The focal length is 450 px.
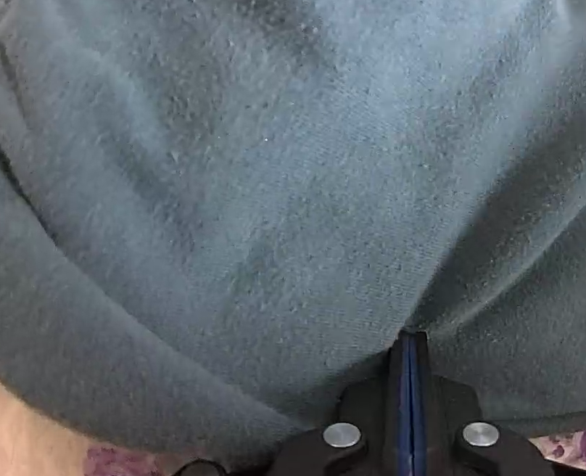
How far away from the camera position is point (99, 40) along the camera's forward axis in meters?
0.07

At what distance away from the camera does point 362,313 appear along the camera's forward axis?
91 mm

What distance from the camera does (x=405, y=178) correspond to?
0.295 feet

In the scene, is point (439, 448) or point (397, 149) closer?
point (439, 448)

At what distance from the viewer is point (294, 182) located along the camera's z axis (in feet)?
0.28

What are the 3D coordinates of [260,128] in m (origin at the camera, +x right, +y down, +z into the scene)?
(-0.006, -0.020, 0.079)

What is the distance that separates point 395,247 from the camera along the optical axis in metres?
0.09

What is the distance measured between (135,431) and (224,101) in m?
0.06

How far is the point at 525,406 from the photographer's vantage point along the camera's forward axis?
10.0cm

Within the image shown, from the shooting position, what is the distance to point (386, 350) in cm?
9.3

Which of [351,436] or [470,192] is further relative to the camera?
[470,192]

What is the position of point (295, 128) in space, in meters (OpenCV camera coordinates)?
(0.000, -0.020, 0.081)

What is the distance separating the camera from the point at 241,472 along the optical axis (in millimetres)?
72

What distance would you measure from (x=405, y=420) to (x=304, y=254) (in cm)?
3.7

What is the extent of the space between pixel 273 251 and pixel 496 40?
70mm

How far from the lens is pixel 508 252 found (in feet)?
0.32

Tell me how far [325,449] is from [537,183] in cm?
7.9

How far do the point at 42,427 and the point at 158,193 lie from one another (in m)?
0.06

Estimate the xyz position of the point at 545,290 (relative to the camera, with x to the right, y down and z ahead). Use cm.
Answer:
(6.5, 1.4, 10.2)

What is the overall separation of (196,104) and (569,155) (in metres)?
0.09
